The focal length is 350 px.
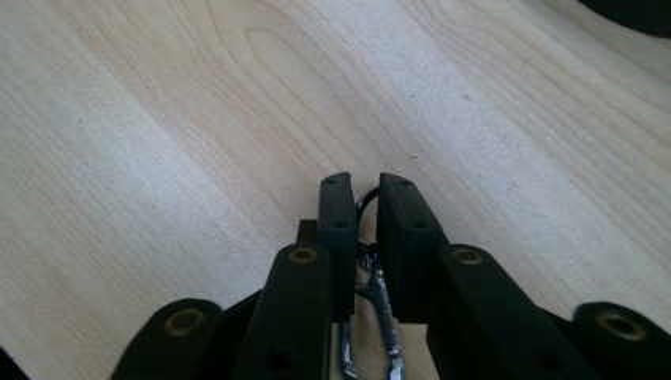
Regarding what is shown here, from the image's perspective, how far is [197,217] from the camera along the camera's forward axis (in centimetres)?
11.9

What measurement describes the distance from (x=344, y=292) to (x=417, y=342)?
0.056 m

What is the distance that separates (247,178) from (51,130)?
2.84 inches

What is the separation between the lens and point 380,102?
12.1cm

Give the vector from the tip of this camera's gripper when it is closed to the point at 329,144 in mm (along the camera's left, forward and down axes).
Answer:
(11, 8, -22)

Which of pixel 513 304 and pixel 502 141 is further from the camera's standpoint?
pixel 502 141

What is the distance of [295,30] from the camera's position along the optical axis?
12.2 centimetres

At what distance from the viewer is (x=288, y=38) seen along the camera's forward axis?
12.2cm

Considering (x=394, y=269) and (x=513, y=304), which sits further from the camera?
(x=394, y=269)

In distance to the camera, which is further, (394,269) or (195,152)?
(195,152)

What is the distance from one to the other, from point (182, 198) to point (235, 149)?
25mm

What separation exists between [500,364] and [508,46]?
0.371 ft

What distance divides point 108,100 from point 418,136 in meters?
0.111

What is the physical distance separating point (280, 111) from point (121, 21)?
6.7cm

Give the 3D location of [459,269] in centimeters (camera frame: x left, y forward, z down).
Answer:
(-2.4, 6.7, 1.6)

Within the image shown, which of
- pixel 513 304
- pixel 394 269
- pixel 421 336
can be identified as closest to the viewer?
pixel 513 304

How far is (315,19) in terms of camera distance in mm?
123

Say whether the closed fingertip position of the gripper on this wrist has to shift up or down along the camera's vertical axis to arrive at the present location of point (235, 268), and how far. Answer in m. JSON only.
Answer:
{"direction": "down", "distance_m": 0.021}

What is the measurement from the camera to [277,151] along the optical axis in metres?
0.120

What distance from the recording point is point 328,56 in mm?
122

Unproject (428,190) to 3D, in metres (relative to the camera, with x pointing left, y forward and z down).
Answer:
(-0.032, 0.120, 0.000)

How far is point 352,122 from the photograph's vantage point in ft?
0.397

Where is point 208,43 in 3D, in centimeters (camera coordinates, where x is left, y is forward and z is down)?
(4.5, 12.2, -5.2)

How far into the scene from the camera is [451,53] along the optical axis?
12.2 centimetres

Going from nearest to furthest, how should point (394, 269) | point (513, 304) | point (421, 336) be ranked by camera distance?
point (513, 304) → point (394, 269) → point (421, 336)

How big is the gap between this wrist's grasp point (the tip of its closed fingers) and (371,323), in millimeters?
40

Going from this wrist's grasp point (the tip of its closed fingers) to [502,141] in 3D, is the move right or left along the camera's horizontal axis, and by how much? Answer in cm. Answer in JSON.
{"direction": "right", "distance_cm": 5.0}
